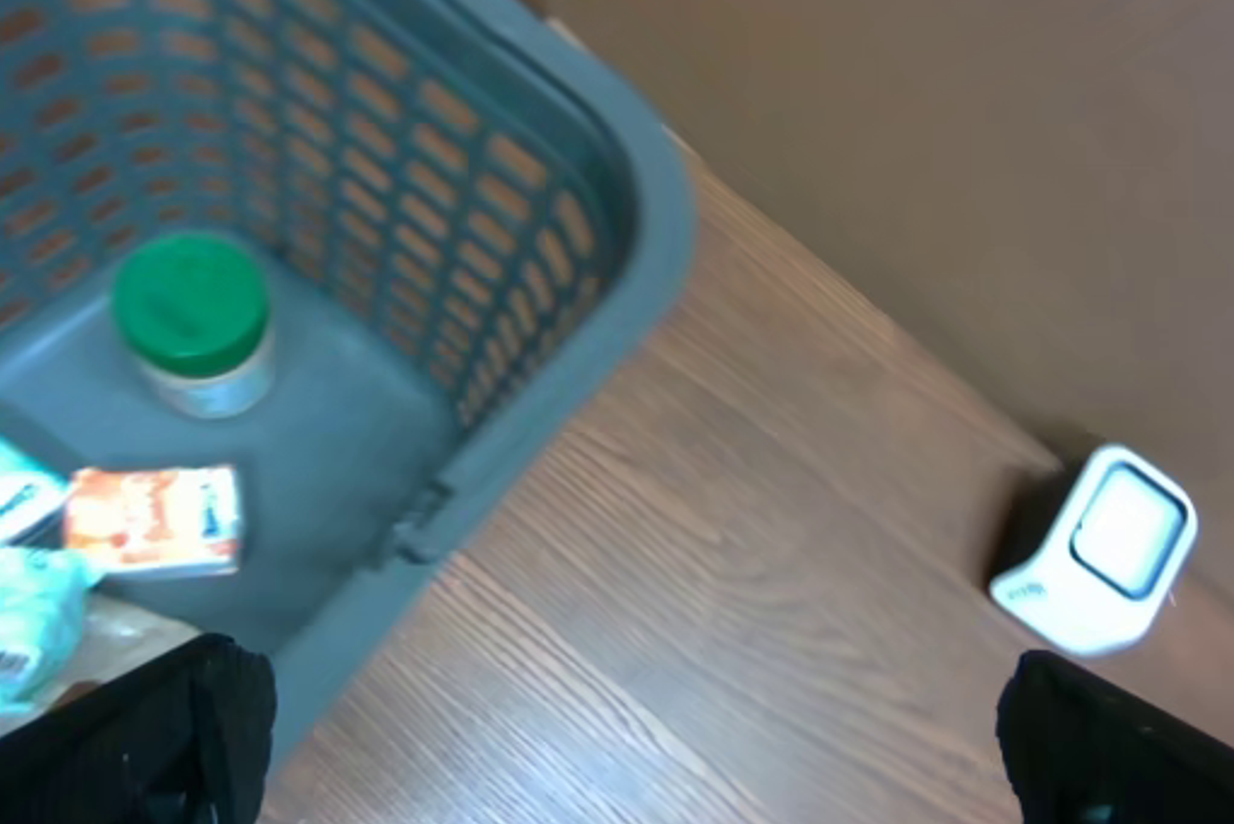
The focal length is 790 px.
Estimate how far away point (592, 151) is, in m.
0.275
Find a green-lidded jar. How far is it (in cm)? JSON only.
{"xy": [191, 293], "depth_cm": 37.0}
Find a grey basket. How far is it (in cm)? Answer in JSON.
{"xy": [351, 117], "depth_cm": 33.9}
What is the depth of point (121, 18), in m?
0.339
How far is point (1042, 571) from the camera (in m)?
0.534
